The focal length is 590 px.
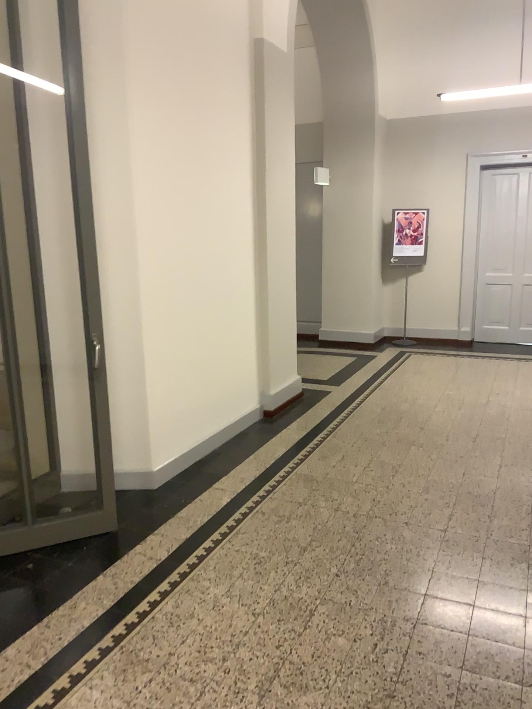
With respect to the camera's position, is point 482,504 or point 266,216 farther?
point 266,216

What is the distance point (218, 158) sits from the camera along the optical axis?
4211 mm

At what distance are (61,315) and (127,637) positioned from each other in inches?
64.6

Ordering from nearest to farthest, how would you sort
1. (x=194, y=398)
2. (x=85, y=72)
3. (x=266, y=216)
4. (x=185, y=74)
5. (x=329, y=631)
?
1. (x=329, y=631)
2. (x=85, y=72)
3. (x=185, y=74)
4. (x=194, y=398)
5. (x=266, y=216)

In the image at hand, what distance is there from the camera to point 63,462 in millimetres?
3660

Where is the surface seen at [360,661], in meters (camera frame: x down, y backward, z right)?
(1.14, -2.15, 0.35)

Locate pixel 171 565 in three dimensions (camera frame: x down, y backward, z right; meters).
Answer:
(1.02, -2.77, -0.43)

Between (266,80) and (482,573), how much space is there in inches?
152

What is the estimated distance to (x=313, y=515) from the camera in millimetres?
3258

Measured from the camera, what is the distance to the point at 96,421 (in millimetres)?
3004

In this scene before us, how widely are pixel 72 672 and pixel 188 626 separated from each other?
0.46m

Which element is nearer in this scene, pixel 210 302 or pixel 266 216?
pixel 210 302

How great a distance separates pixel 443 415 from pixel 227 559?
266 centimetres

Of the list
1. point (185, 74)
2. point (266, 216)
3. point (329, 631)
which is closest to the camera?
point (329, 631)

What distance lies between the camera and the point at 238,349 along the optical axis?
4.73 m

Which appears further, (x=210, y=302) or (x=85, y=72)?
(x=210, y=302)

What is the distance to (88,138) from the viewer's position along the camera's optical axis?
127 inches

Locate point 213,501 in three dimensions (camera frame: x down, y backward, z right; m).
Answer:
(0.89, -3.42, -0.30)

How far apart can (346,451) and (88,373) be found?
1999 mm

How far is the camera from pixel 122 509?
335 cm

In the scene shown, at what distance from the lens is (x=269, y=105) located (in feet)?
15.7

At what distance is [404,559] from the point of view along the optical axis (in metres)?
2.80

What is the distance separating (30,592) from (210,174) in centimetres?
281
